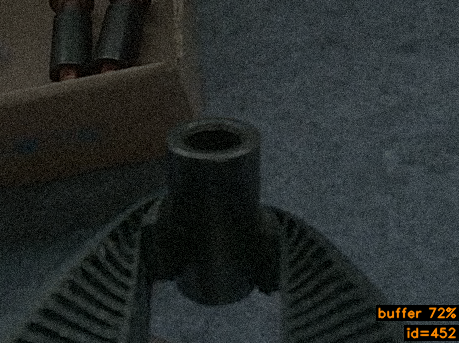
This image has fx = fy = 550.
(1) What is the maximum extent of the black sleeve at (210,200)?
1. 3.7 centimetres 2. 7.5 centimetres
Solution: 1
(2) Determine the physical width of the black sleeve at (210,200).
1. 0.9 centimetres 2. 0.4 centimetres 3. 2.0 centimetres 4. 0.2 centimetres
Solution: 3
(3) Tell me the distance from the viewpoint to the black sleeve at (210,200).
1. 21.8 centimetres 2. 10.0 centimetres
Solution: 2
